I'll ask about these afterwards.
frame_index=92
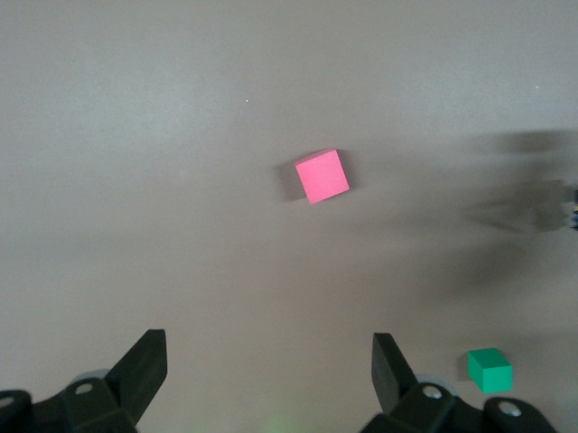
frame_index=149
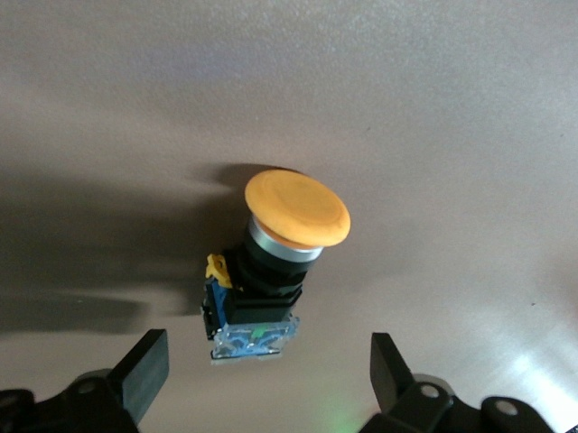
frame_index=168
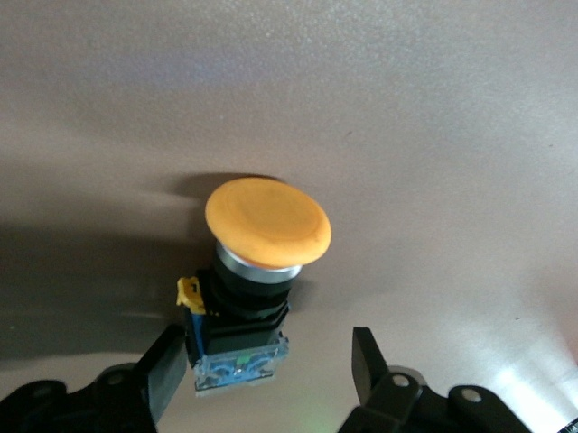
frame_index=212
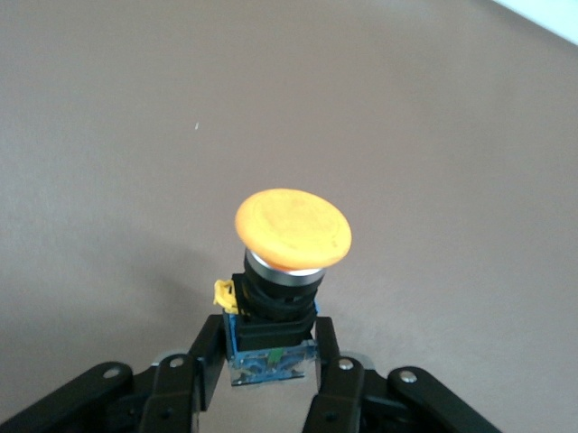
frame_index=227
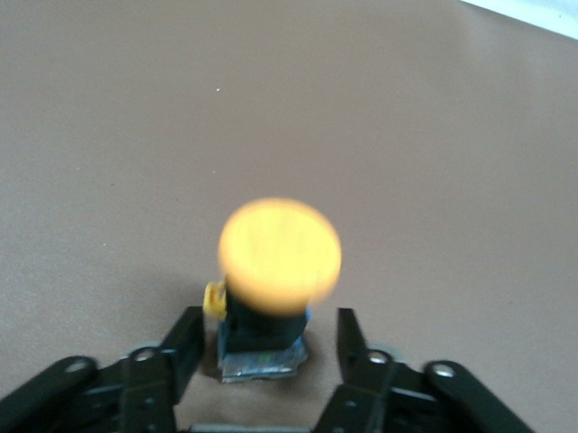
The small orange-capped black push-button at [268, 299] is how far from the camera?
about 10.9 cm

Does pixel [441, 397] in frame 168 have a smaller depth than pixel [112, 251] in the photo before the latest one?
yep

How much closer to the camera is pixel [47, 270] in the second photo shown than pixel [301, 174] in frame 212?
14.3 cm

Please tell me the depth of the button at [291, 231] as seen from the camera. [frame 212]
about 10.6 cm

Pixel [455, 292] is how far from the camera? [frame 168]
about 22.8 cm

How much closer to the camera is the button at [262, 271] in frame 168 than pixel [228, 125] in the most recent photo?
14.5 cm

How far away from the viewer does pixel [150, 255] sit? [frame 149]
about 13.7 cm

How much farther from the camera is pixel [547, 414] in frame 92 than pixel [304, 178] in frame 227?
43.3 cm

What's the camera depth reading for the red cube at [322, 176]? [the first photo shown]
about 49.0 cm

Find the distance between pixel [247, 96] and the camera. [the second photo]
about 11.3 cm

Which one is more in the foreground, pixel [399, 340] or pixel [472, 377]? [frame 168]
pixel [399, 340]

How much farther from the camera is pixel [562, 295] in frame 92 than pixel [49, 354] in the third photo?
47.4 cm

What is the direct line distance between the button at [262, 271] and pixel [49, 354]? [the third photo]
about 9.5 cm

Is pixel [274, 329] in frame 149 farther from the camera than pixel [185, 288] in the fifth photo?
nope

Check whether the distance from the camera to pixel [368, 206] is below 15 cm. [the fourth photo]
nope

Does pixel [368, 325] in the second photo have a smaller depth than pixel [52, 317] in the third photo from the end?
nope

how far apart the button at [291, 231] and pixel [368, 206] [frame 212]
about 17.8 cm

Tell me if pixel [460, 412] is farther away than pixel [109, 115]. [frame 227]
nope

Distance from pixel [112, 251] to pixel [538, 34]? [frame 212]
about 46.5 cm

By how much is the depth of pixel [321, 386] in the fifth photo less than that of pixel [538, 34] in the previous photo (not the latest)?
21.4 cm

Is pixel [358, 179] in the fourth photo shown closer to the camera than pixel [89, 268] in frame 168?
nope

